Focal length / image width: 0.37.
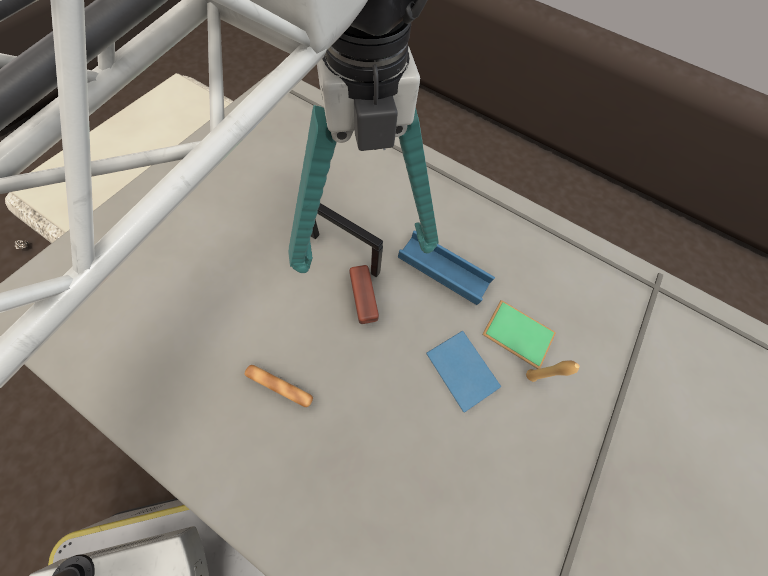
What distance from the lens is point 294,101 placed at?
927mm

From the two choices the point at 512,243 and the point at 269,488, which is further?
the point at 512,243

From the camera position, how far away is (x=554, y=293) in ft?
2.414

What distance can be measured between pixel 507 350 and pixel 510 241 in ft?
0.927

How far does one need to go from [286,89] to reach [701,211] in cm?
250.0

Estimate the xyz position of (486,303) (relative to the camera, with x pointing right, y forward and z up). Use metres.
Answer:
(0.240, 0.717, -0.036)

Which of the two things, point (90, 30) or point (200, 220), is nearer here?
point (90, 30)

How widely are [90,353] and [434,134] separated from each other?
6.602ft

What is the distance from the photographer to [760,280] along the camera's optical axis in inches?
67.83

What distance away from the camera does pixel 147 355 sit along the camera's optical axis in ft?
2.074

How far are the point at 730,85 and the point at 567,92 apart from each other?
65.6 centimetres

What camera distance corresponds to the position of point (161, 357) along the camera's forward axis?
63.2 centimetres

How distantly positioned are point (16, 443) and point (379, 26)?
198.2 cm

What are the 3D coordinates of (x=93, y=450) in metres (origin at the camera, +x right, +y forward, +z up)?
(-1.180, 1.245, -0.660)

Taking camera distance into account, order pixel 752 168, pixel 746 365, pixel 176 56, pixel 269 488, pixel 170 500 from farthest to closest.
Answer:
pixel 176 56, pixel 752 168, pixel 170 500, pixel 746 365, pixel 269 488

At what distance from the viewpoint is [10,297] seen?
9.2cm

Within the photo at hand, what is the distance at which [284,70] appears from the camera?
136 mm

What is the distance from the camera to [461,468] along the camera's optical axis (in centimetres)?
58.7

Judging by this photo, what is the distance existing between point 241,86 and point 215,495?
7.864 feet

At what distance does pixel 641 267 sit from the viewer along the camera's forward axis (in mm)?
776

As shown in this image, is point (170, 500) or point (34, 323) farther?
point (170, 500)

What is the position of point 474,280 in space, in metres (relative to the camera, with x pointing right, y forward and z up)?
(0.215, 0.728, 0.018)

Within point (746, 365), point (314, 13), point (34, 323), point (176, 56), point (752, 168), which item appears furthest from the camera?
point (176, 56)
